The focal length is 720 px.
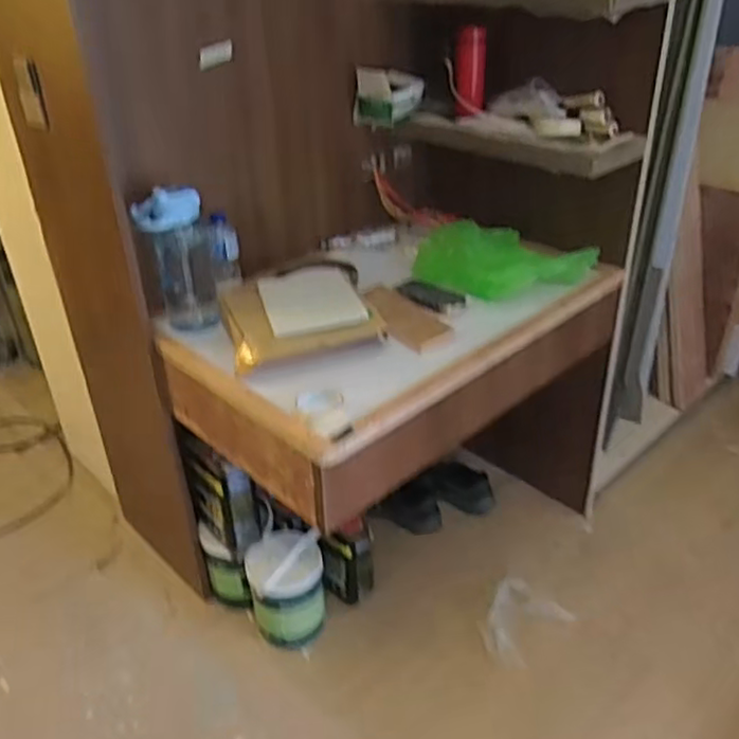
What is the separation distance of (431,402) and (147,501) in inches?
34.54

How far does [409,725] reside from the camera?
1.448 m

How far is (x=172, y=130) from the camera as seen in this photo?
4.445 feet

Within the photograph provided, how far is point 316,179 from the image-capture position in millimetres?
1680

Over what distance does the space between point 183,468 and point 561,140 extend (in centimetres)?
105.2

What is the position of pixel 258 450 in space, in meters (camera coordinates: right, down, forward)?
(-0.190, 0.139, 1.240)

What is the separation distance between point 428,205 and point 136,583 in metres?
1.181

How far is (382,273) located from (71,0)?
82.8 centimetres

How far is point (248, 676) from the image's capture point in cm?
153.6

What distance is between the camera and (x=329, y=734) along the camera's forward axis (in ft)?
4.755

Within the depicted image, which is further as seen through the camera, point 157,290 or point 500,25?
point 500,25

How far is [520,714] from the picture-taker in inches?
57.96

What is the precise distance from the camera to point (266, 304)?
1361 millimetres

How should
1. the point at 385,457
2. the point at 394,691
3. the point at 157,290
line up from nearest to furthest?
1. the point at 385,457
2. the point at 157,290
3. the point at 394,691

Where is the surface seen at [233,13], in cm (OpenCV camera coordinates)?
(-25.7, -67.3, 136.4)

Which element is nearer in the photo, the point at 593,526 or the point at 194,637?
the point at 194,637

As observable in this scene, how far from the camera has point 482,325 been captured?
4.601 feet

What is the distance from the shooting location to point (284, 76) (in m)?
1.564

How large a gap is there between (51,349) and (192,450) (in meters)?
0.668

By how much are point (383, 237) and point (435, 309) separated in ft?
1.198

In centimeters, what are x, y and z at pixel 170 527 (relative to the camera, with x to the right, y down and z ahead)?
(-47.8, 38.2, 174.1)

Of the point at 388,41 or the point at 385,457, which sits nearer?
the point at 385,457

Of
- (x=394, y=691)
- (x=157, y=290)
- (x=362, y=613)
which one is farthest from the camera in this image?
(x=362, y=613)
